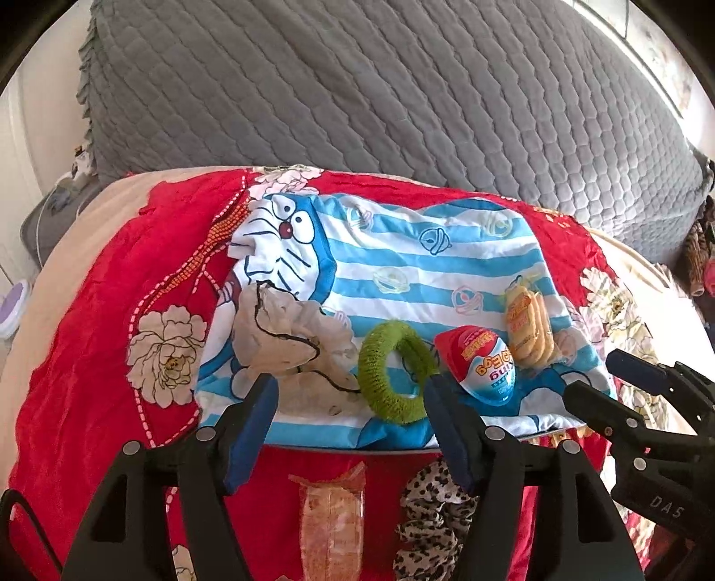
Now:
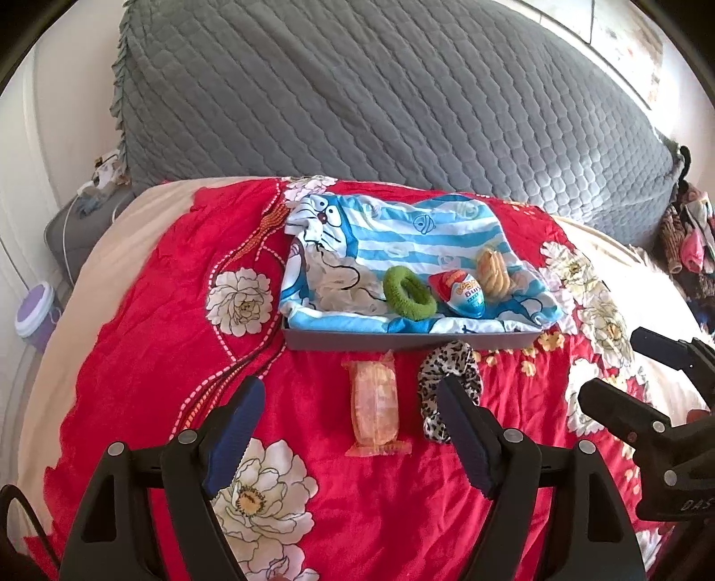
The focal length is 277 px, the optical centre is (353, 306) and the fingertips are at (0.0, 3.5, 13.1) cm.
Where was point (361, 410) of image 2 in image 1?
[309, 552]
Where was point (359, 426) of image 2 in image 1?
[304, 570]
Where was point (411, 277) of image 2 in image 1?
[410, 337]
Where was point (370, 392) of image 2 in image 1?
[322, 530]
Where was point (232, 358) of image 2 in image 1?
[151, 442]
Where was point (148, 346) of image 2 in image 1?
[68, 408]
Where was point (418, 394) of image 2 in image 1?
[395, 535]
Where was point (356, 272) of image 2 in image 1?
[311, 346]
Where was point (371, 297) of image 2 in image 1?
[333, 388]
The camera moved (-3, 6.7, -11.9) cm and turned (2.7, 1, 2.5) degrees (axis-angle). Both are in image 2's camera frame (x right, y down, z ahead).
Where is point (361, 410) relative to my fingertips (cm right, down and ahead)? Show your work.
Same point in image 1: (309, 552)
Lens distortion: too large to triangulate
Estimated depth ≈ 22.8 cm
Right of the camera ≈ 0.7 cm
Down from the camera ≈ 9.0 cm
Offset = (right, down, depth) - fingertips = (0.7, 9.0, 22.8) - (0.0, 3.5, 13.1) = (0.7, 5.5, 9.7) cm
Between the fingers? no
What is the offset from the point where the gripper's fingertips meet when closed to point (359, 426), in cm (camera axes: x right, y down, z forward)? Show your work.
Same point in image 1: (304, 570)
Lens distortion: too large to triangulate
Estimated depth ≈ 22.0 cm
Right of the camera ≈ 0.5 cm
Down from the camera ≈ 10.2 cm
Offset = (right, down, depth) - fingertips = (0.5, 10.2, 22.0) - (0.0, 3.5, 13.1) = (0.5, 6.7, 8.9) cm
Between the fingers? no
